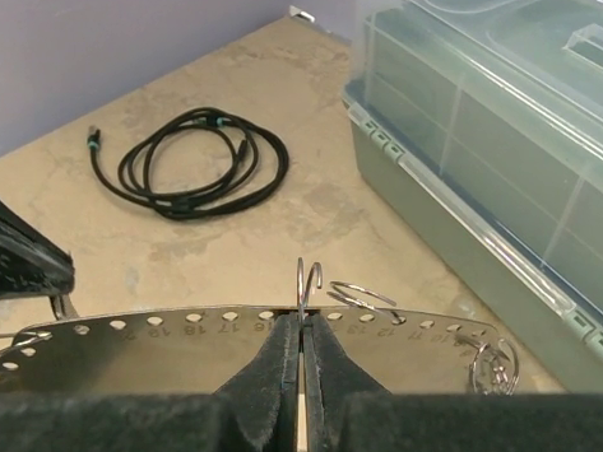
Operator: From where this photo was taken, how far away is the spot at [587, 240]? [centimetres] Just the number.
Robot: 33.7
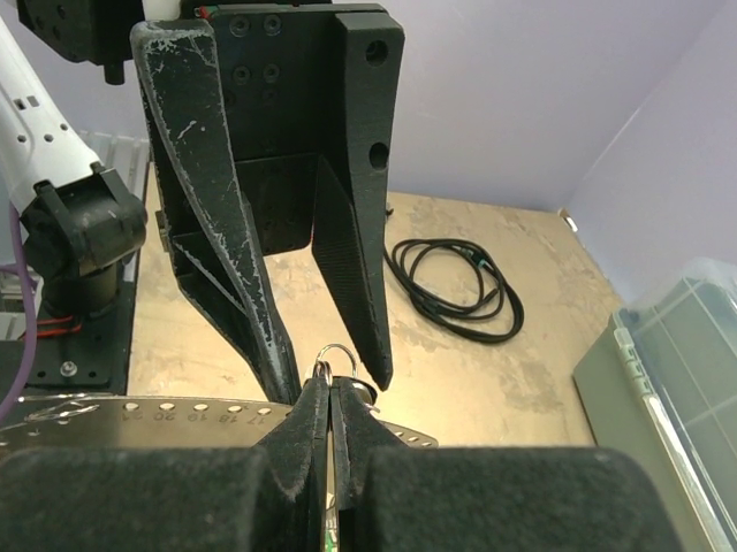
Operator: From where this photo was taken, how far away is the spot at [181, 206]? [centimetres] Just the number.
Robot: 17.4
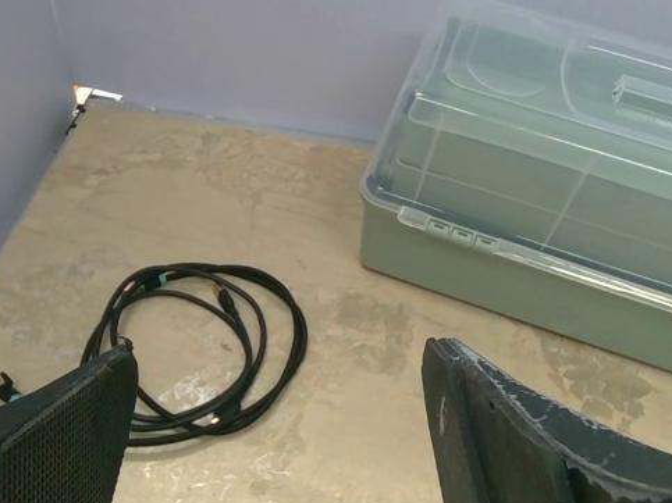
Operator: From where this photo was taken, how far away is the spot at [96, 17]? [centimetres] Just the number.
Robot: 65.6
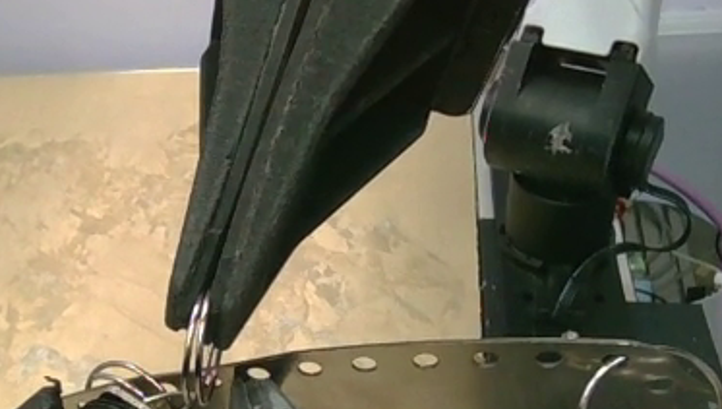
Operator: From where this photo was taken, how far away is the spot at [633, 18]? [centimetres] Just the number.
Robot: 45.9
